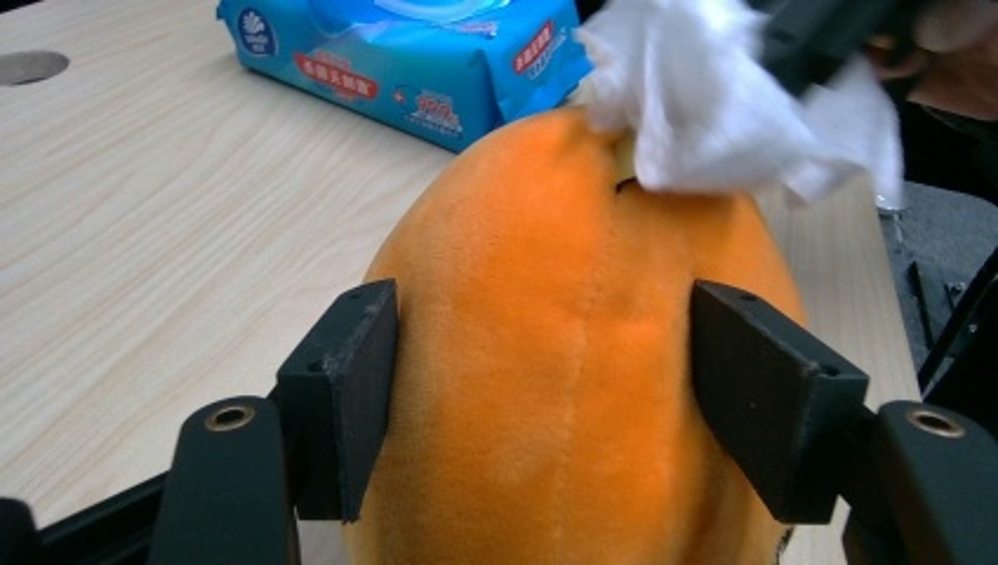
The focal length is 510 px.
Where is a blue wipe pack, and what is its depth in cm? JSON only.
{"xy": [446, 67], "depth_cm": 25.3}
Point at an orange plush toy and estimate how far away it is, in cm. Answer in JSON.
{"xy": [556, 464], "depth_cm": 7.7}
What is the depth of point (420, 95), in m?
0.271
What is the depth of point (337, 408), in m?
0.066
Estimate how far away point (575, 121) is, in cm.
10.5
